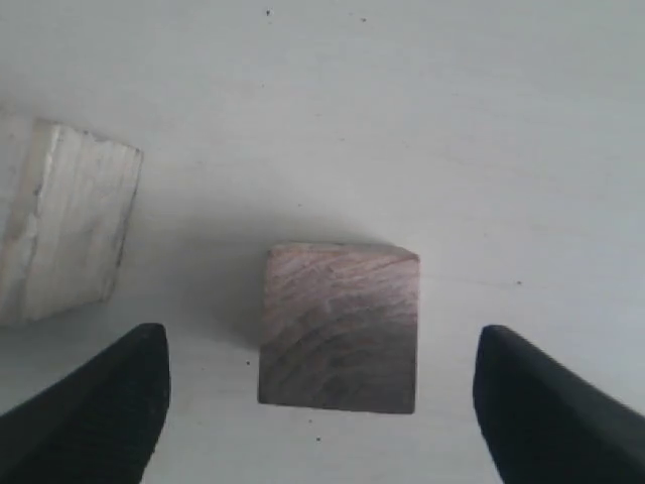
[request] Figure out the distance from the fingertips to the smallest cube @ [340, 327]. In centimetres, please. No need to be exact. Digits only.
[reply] 1
